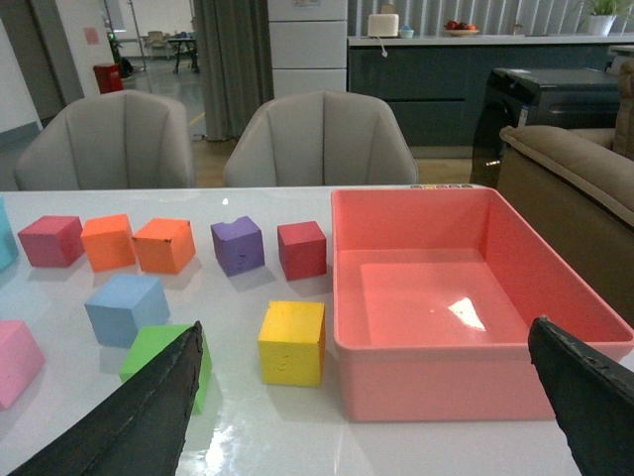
Relative to where the hand is now, is the block at [291, 341] left or right?
left
How far is the green cube from the end of the gripper fingers in cm?
33.0 centimeters
How far ahead of your fingertips is the block at [291, 341], counting only the way the gripper faces in cm?
20.4 centimeters
